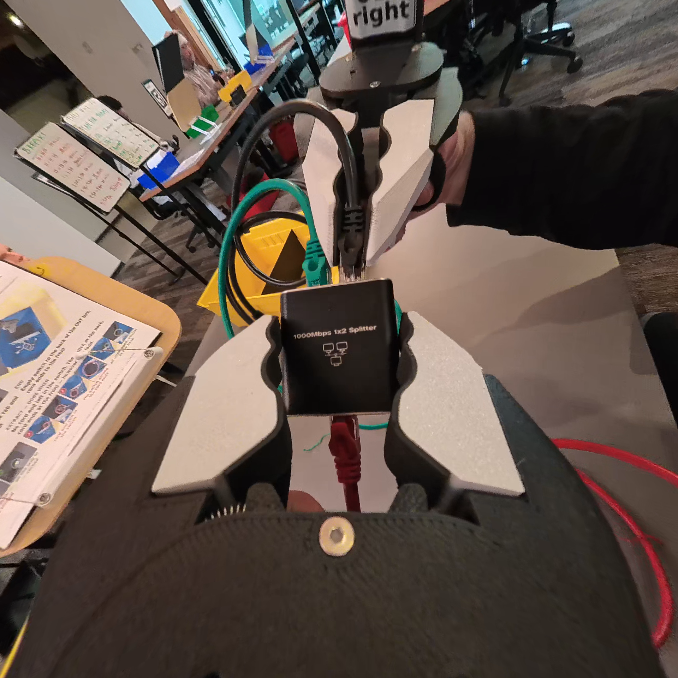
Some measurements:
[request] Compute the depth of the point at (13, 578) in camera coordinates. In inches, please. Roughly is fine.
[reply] around 58 inches
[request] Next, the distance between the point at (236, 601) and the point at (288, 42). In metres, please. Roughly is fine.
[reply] around 4.34 metres
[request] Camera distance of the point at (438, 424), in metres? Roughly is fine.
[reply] around 0.07 metres
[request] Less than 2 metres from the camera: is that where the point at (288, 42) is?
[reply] no
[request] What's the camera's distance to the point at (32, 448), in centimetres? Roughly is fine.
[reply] around 34 centimetres
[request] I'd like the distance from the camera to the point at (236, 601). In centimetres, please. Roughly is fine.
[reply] around 4 centimetres
